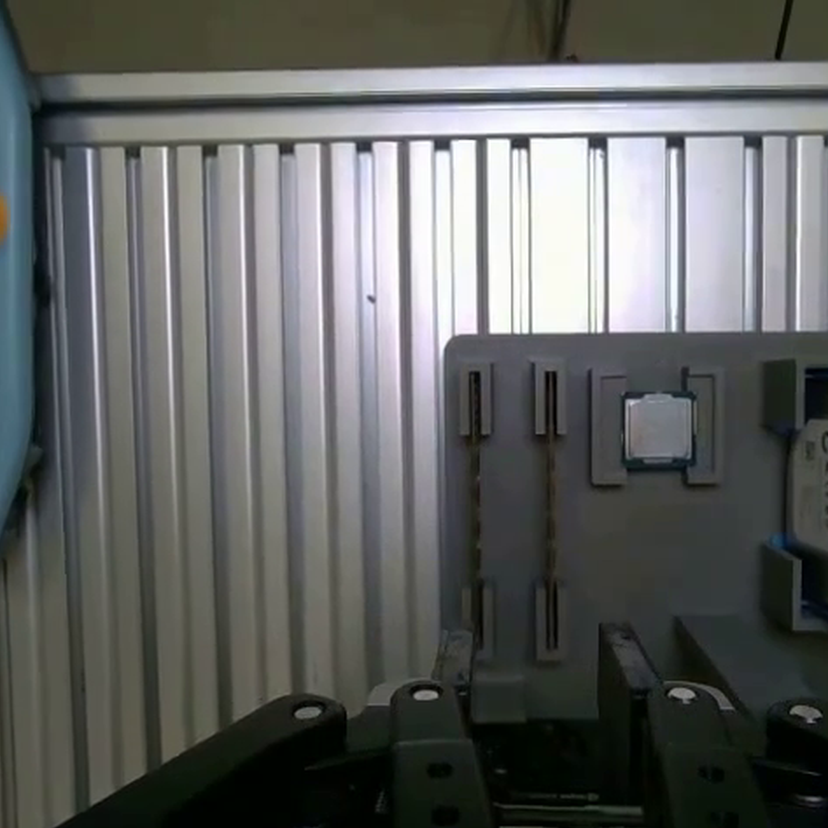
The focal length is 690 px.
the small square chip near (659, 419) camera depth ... 335 millimeters
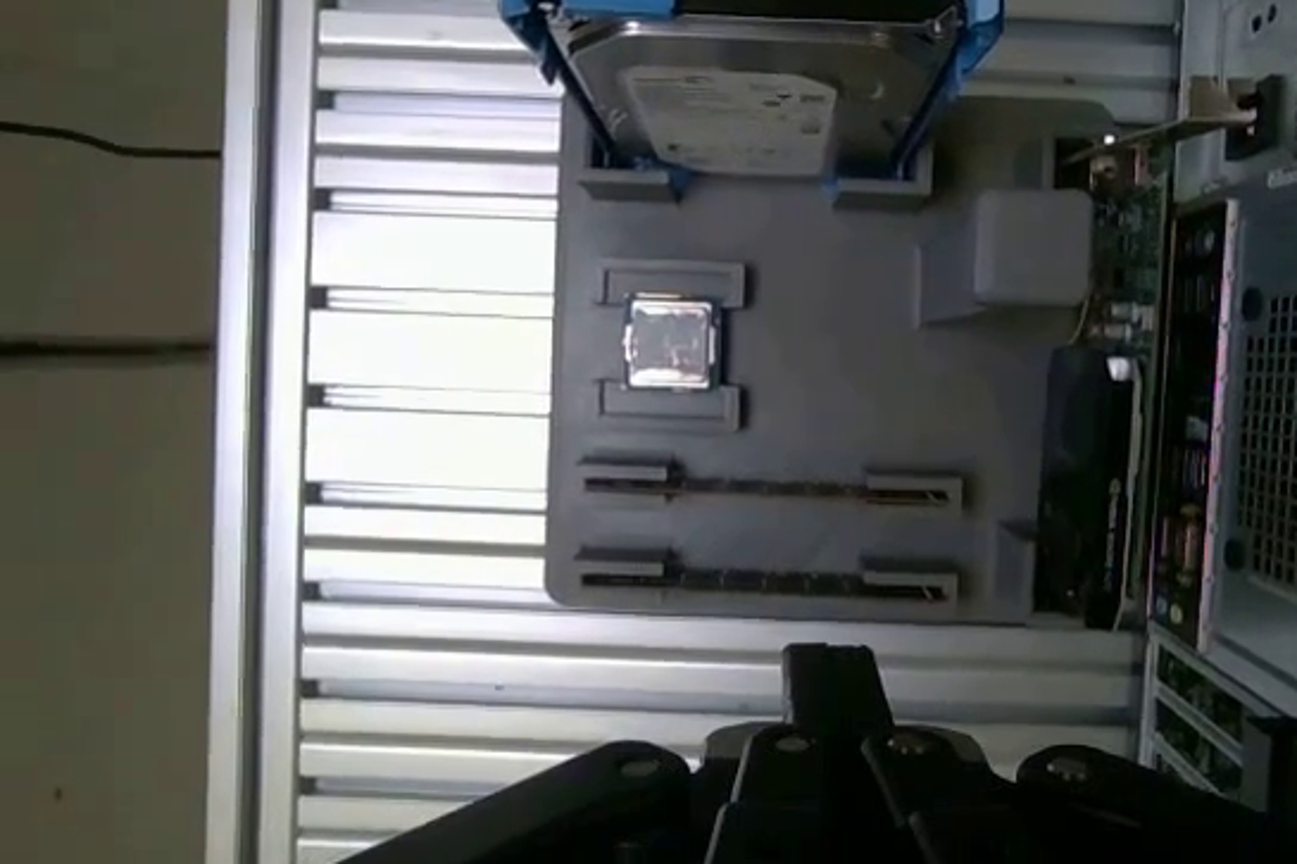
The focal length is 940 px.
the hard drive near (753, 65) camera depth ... 242 millimeters
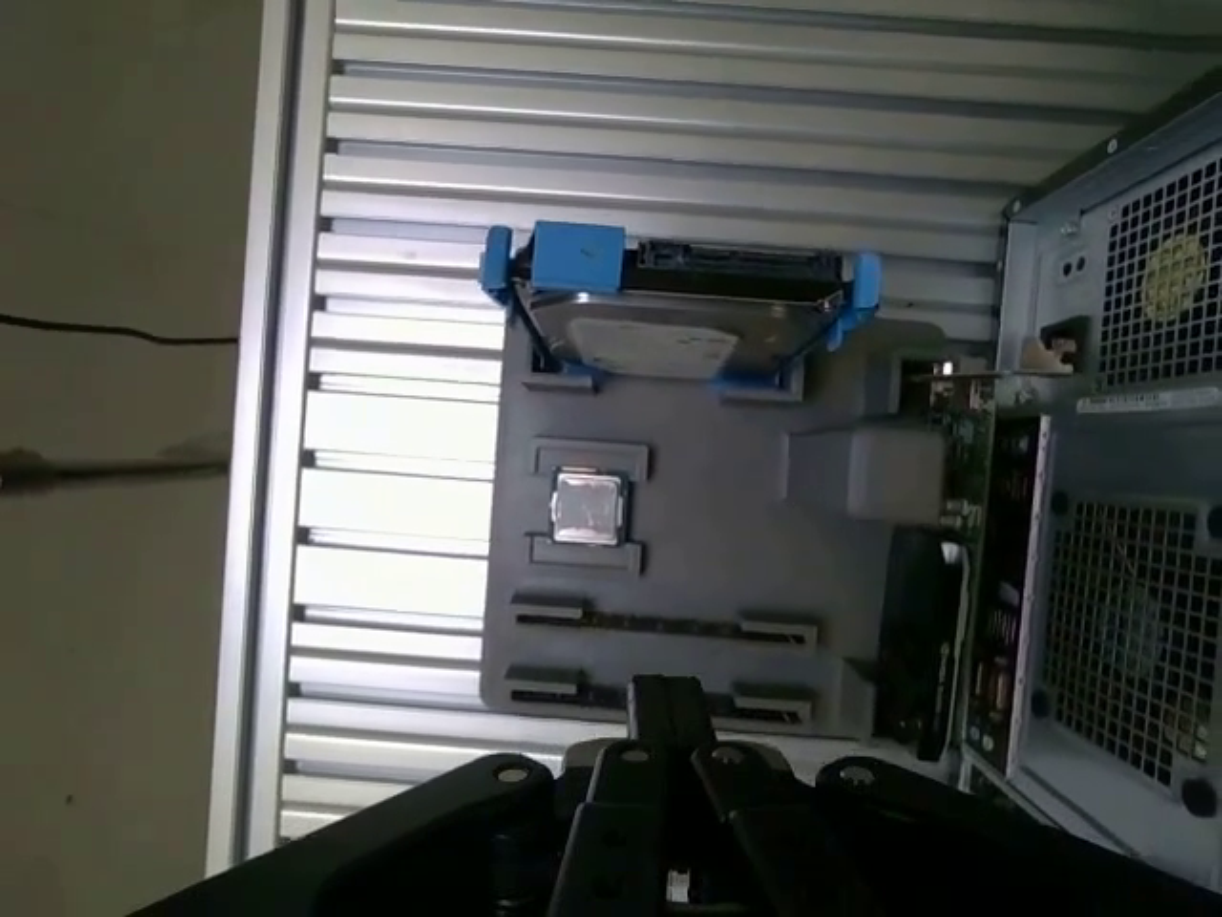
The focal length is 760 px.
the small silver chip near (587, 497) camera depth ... 360 millimeters
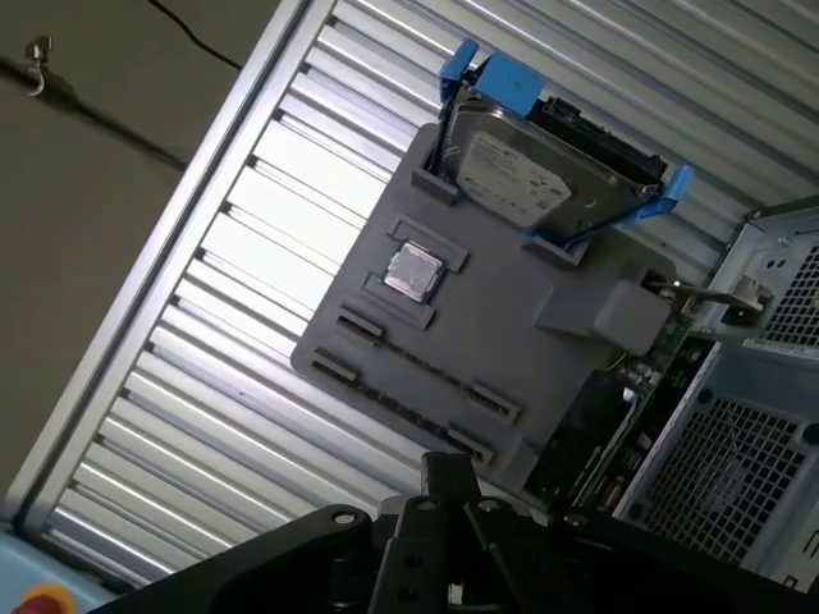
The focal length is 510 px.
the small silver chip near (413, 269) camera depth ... 356 millimeters
